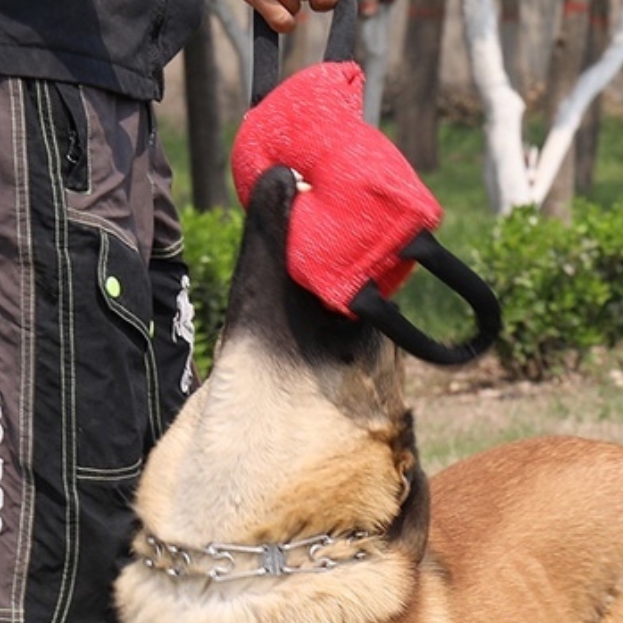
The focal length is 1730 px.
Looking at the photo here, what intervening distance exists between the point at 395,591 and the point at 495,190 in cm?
784

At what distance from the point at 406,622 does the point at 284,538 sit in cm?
25

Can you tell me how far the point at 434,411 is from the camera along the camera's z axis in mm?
8139

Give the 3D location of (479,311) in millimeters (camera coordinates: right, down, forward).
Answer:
(222, 0, 2286)

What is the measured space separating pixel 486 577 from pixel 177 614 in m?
0.65

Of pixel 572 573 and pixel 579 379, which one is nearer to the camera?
pixel 572 573

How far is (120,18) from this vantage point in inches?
102

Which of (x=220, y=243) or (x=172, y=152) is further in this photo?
(x=172, y=152)

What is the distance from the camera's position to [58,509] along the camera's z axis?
8.22ft

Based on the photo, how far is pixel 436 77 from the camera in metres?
18.2

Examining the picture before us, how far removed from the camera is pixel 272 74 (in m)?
2.53

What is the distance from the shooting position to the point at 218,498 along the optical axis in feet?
7.83

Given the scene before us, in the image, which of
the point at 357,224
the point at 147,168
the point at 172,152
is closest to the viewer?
the point at 357,224

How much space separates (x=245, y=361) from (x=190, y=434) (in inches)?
6.1

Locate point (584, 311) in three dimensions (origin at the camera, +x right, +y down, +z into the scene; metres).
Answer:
(1.40, 0.00, 8.86)

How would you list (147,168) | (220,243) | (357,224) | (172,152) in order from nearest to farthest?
(357,224) < (147,168) < (220,243) < (172,152)

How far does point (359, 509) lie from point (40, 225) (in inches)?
23.7

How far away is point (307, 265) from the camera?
7.46 ft

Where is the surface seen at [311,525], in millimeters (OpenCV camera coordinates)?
(0, 294, 2387)

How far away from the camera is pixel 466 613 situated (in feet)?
9.11

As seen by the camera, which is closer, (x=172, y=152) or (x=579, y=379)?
(x=579, y=379)

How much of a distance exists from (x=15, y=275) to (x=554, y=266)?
6.53 meters

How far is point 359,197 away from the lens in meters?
2.27
